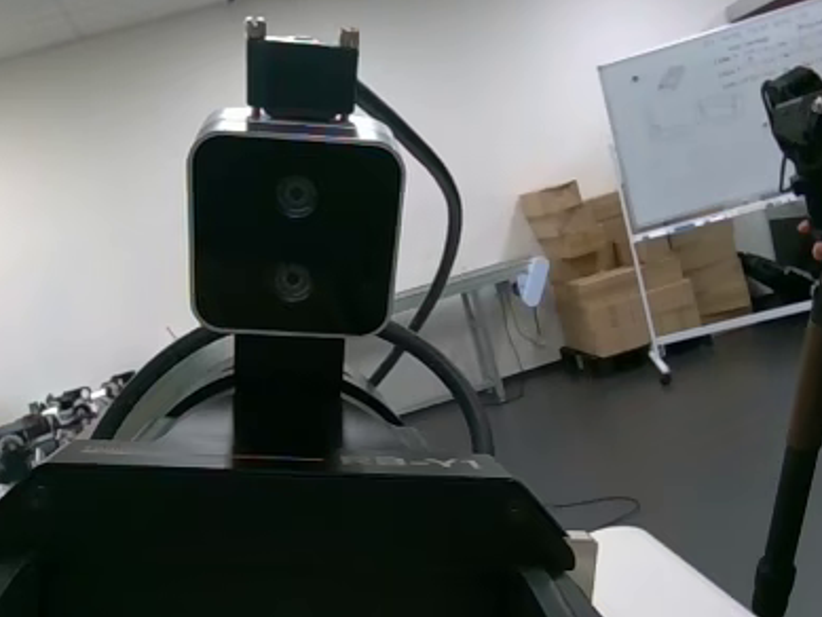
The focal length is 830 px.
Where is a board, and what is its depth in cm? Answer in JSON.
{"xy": [700, 125], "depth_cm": 452.3}
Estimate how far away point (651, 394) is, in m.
4.33
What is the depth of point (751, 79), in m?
4.53
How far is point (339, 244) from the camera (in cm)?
16.7
